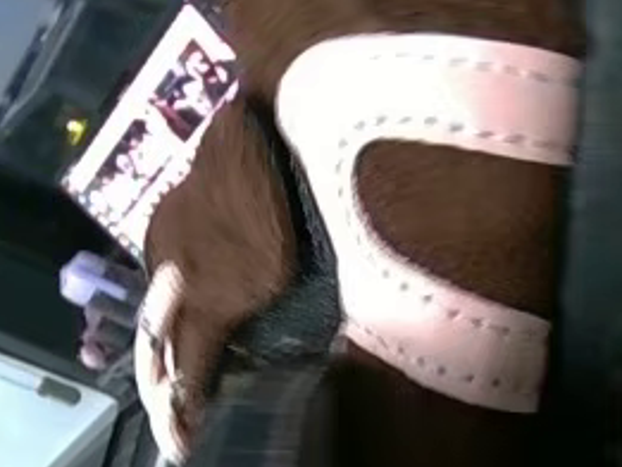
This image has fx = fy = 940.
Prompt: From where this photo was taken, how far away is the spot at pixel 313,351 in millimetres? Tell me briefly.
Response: The spot at pixel 313,351 lies at roughly 105 millimetres from the camera.

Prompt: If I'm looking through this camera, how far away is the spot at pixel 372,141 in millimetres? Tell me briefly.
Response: The spot at pixel 372,141 is at a depth of 89 millimetres.

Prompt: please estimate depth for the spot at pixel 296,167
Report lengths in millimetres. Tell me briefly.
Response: The range from the camera to the spot at pixel 296,167 is 101 millimetres.

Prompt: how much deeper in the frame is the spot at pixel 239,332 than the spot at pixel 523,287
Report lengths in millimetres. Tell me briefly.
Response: Depth-wise, the spot at pixel 239,332 exceeds the spot at pixel 523,287 by 26 millimetres.

